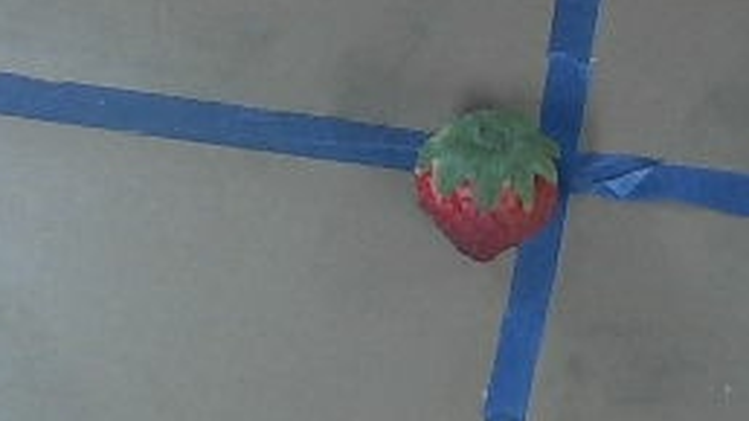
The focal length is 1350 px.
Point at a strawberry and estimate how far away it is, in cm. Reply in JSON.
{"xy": [489, 164], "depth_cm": 28.6}
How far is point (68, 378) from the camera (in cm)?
33.0
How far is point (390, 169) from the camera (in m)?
0.31
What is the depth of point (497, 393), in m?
0.33
